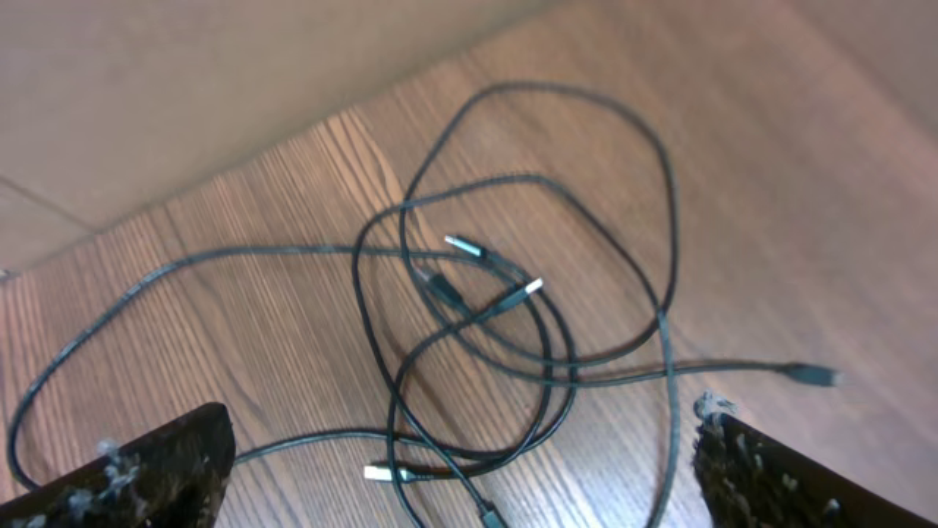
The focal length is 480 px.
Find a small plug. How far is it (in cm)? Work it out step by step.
Location: (812, 374)
Opposite edges: (780, 369), (841, 379)
Size in the image = sqrt((841 - 780)^2 + (379 - 369)^2) = 62 px
Real size ≈ 3.9 cm
Depth = focal length * real size / size in the image = 480 * 3.9 / 62 = 30.2 cm
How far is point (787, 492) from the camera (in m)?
0.07
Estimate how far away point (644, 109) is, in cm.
39.4
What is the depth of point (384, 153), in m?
0.39
